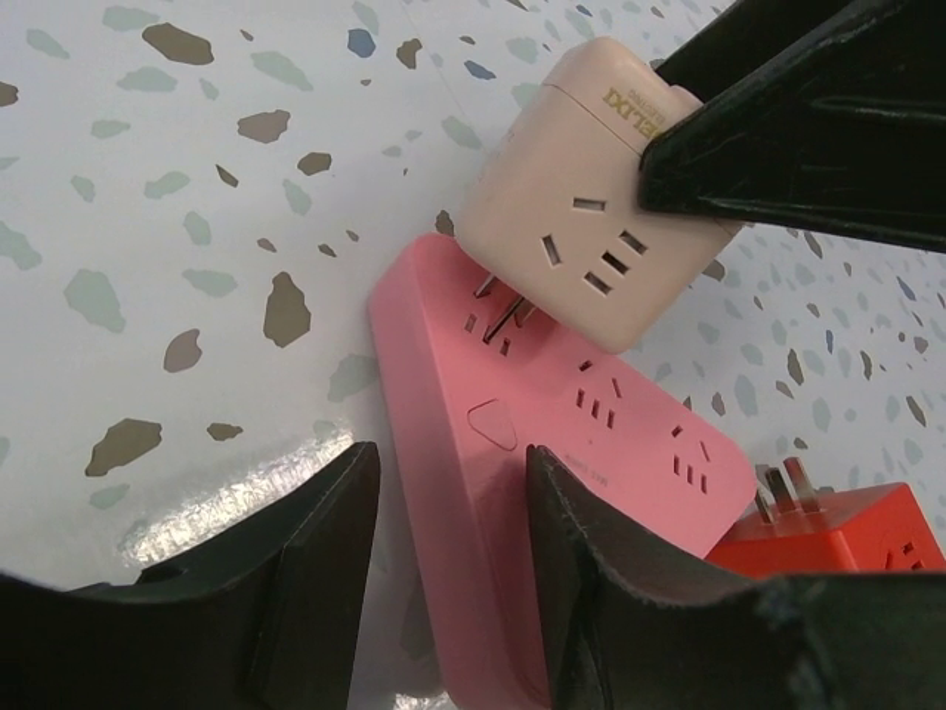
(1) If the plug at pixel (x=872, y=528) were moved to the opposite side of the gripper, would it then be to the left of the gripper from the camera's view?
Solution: yes
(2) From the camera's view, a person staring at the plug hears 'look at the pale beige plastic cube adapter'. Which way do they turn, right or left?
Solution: left
